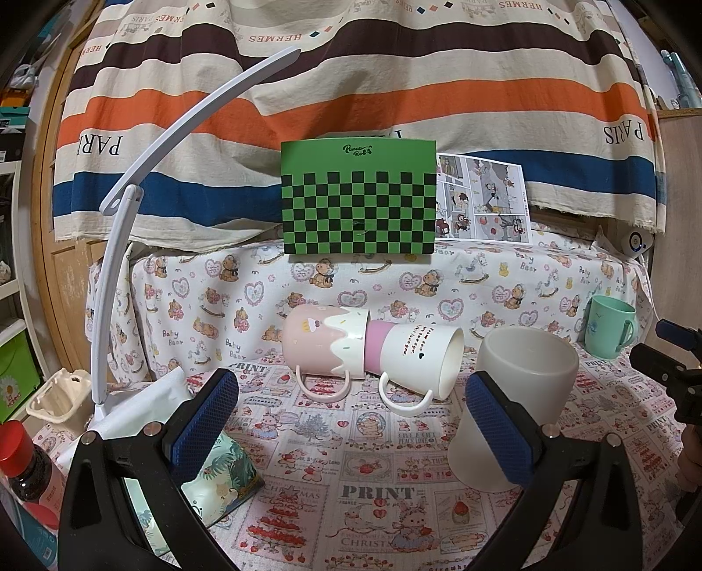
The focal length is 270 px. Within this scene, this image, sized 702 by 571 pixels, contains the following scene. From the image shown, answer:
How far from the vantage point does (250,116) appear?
0.300 meters

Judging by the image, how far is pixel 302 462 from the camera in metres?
0.189

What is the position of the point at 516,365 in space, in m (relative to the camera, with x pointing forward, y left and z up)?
(0.130, -0.096, -0.041)

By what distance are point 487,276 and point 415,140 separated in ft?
0.631

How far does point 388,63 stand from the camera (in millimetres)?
292

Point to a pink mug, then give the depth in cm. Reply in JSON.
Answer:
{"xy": [316, 347], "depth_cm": 27.7}

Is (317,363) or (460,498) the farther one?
(317,363)

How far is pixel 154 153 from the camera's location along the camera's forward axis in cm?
15.3

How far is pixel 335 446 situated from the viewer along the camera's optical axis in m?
0.209

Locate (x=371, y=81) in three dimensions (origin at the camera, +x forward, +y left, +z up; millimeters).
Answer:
(298, -32, 305)

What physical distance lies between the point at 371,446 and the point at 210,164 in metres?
0.383

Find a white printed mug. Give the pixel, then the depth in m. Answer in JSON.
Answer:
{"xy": [420, 356], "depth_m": 0.246}

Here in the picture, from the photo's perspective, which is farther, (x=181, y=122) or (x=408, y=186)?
(x=408, y=186)

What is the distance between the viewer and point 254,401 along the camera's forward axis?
264 millimetres

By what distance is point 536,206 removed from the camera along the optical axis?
0.404 meters

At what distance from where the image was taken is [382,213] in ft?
0.936

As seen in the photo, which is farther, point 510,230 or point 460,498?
point 510,230

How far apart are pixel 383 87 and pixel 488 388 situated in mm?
411

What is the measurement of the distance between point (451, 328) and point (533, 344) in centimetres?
10.8
